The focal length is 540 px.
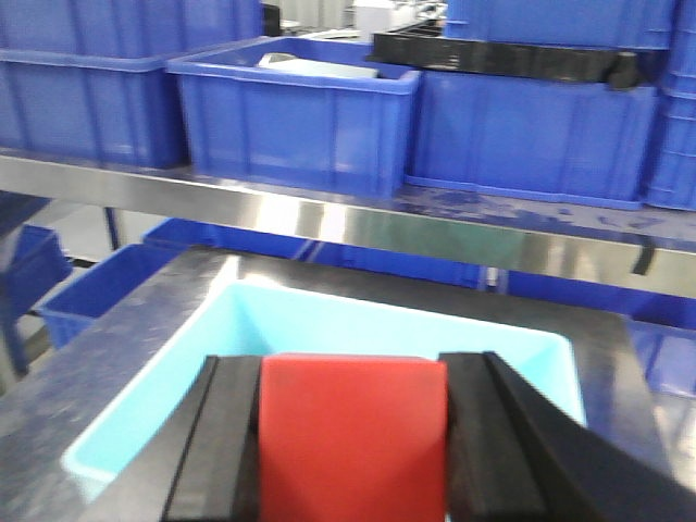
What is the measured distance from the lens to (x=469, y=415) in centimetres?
9.3

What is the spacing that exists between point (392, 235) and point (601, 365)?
0.29m

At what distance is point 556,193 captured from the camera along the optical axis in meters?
0.81

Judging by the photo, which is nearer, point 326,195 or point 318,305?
point 318,305

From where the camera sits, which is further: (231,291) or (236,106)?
(236,106)

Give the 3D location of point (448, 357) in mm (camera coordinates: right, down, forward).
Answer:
(21, 23, 109)

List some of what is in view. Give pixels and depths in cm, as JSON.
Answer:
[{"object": "teal bin", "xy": [326, 325], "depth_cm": 51.9}, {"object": "red cube", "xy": [352, 446], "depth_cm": 9.9}, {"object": "steel tabletop", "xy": [131, 315], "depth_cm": 64.7}]

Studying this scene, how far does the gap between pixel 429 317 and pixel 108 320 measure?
38.4 centimetres

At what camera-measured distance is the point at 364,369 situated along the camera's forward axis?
3.92 inches

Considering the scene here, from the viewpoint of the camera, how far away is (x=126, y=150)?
0.83 meters

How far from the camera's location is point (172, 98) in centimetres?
83.9

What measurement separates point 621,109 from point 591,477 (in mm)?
796

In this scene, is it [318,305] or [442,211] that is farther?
[442,211]

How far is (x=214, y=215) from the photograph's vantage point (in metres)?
0.78

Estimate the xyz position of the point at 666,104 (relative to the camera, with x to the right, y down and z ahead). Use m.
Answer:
(0.452, -0.194, 0.763)

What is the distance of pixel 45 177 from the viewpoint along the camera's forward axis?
832 millimetres

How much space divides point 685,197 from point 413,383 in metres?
0.84

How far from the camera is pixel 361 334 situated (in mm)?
514
